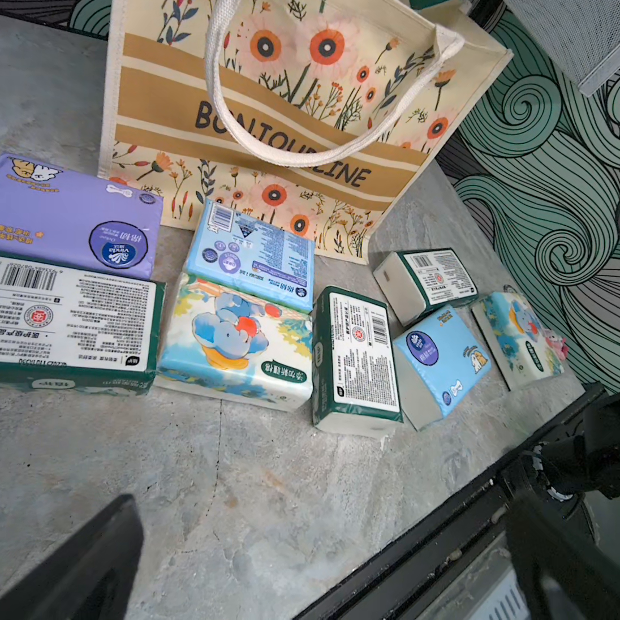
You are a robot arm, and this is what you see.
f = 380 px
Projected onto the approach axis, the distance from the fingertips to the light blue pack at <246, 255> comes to 30.7 cm.
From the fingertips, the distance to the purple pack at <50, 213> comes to 33.8 cm.
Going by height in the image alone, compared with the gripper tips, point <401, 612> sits lower.
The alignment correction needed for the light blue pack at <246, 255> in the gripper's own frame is 8.0 cm to the left and 6.4 cm down.
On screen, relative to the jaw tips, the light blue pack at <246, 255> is higher.
